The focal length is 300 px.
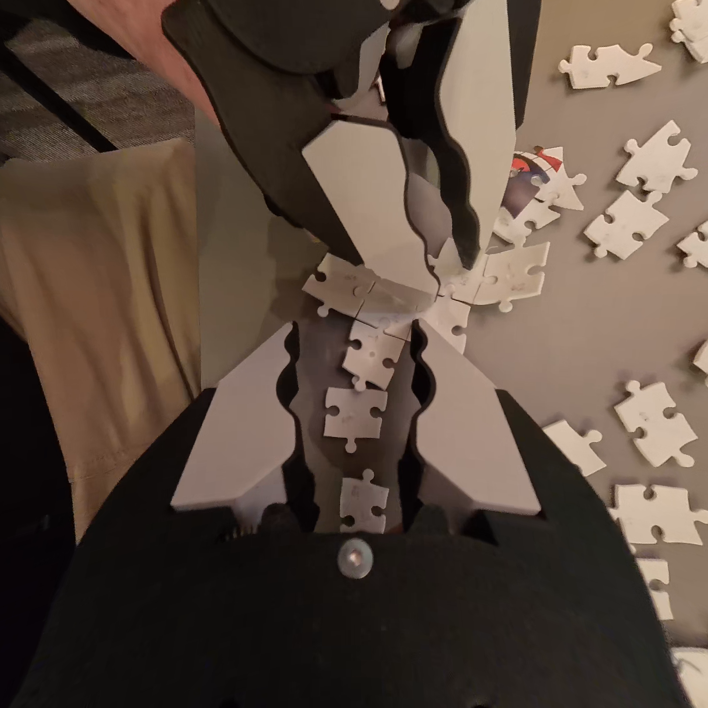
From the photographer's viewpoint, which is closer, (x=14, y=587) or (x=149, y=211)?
(x=14, y=587)

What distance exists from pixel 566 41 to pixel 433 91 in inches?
6.06

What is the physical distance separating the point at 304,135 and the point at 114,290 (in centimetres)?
17.2

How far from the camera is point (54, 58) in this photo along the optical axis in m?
1.051

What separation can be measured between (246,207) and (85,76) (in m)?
1.505

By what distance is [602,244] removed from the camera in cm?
14.8

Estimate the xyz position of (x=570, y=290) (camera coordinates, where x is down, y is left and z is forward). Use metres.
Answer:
(-0.032, -0.109, 0.150)

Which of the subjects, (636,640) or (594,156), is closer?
(636,640)

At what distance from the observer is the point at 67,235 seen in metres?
0.183

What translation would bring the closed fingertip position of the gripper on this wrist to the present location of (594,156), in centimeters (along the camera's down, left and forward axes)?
(-8.8, -12.5, 0.3)

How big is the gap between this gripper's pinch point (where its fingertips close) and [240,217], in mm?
92

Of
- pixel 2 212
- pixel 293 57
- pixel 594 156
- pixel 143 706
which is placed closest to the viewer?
pixel 143 706

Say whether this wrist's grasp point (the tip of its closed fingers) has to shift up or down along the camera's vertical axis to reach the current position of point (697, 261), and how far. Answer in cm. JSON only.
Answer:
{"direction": "up", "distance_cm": 3.0}

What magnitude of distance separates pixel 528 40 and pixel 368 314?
108 mm

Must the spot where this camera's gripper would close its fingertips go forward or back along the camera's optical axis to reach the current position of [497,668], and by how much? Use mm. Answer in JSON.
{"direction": "back", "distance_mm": 113}

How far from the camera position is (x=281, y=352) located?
0.108 meters

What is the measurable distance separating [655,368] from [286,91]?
0.619ft

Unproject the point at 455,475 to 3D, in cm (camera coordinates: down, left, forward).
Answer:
(2.7, -2.3, 6.7)

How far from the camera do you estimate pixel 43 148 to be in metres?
1.015

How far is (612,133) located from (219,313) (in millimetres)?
230

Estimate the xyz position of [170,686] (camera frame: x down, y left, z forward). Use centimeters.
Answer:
(4.2, 2.3, 3.7)

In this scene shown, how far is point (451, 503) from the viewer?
0.066 meters

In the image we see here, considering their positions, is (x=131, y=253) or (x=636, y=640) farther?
(x=131, y=253)

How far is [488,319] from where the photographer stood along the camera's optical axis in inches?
5.98

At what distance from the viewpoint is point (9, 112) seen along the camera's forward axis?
1040 mm

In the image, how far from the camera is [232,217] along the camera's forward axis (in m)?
0.170

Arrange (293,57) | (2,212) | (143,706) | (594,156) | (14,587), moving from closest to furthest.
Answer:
(143,706) → (293,57) → (14,587) → (594,156) → (2,212)
